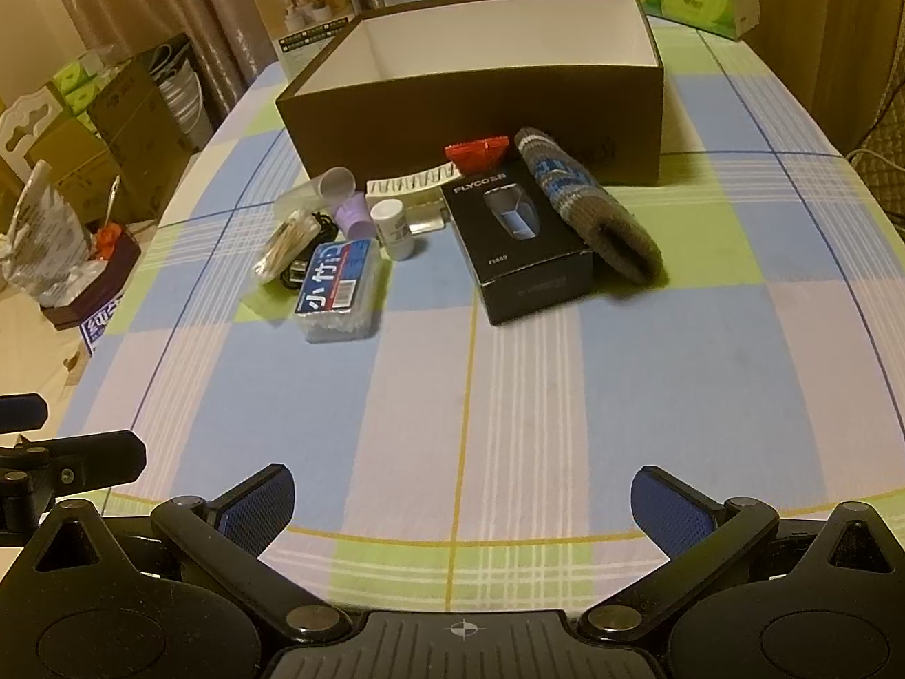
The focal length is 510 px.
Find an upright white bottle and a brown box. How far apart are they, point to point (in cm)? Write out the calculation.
Upright white bottle: pixel (394, 228), depth: about 38.2 cm
Brown box: pixel (486, 94), depth: about 35.1 cm
Offset across the image: about 12.0 cm
Depth offset = 38.2 - 35.1 = 3.1 cm
Total distance = sqrt(offset across the image^2 + depth offset^2) = sqrt(12.0^2 + 3.1^2) = 12.4 cm
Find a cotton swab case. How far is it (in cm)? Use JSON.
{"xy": [338, 290], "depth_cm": 36.0}
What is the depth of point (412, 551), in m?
0.27
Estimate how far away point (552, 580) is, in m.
0.24
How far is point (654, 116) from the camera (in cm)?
34.3
